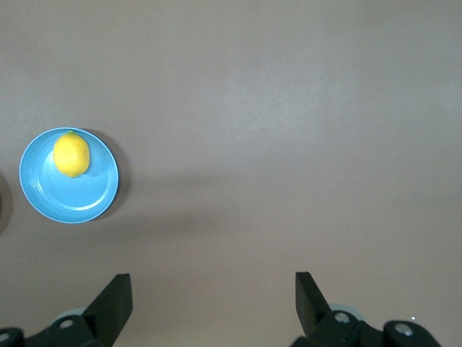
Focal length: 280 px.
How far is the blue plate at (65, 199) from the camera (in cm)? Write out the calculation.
Actual span: about 19.7 cm
Edge pixels: (19, 175), (118, 175)
Span in pixels = 118 - 19 = 99 px
Depth = focal length * actual span / span in pixels = 280 * 19.7 / 99 = 55.7 cm
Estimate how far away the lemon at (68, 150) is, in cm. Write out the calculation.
Actual span: about 8.0 cm
Edge pixels: (60, 136), (82, 173)
Span in pixels = sqrt((82 - 60)^2 + (173 - 136)^2) = 43 px
Depth = focal length * actual span / span in pixels = 280 * 8.0 / 43 = 52.1 cm
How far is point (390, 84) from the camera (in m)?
0.587
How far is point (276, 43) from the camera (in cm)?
57.2
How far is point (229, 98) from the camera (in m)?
0.583
